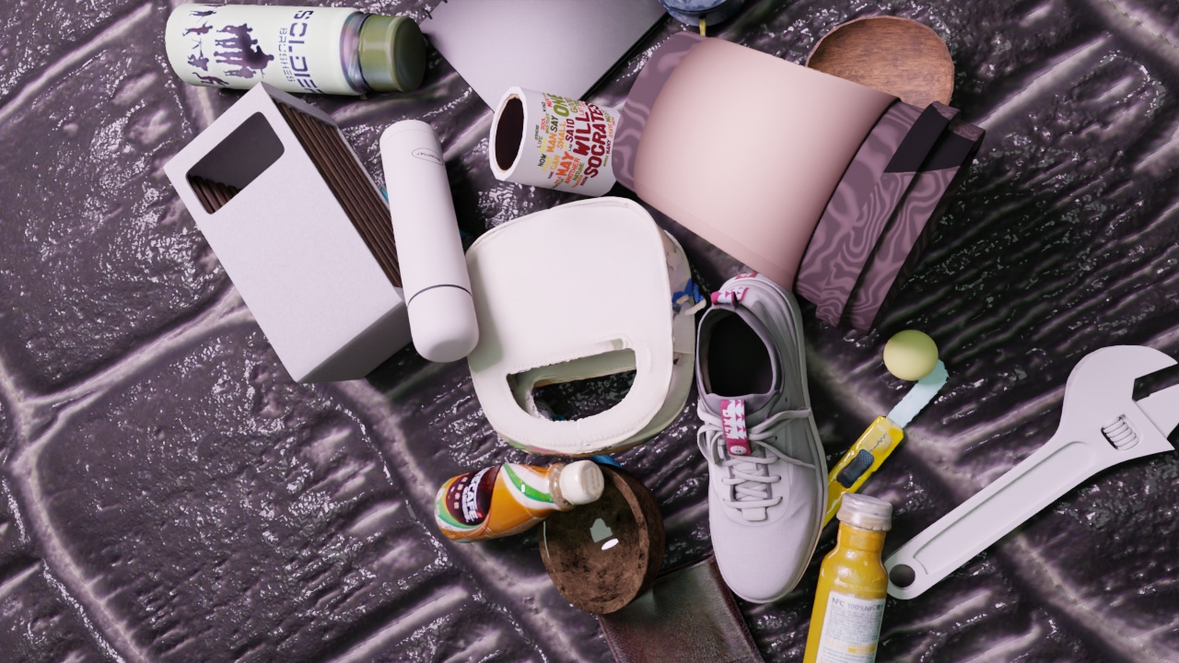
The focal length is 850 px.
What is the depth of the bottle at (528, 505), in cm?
69.7
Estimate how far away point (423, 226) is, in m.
0.67
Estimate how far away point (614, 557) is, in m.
0.68
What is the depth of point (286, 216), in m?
0.69
